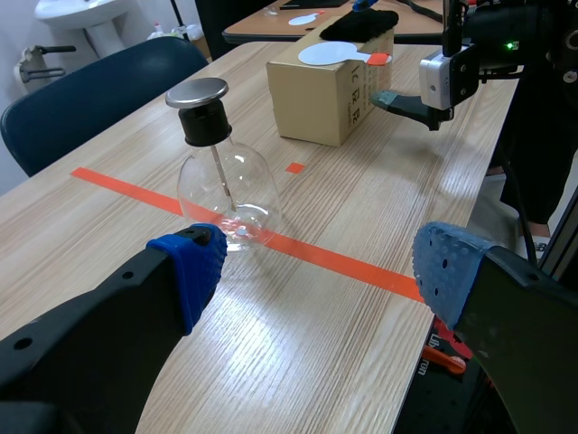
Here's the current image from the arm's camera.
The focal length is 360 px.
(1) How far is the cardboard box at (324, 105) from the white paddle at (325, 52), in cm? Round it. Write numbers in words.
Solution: Six centimetres
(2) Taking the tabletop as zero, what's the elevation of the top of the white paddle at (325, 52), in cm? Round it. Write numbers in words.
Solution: Ten centimetres
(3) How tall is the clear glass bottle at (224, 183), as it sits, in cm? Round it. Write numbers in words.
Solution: Fifteen centimetres
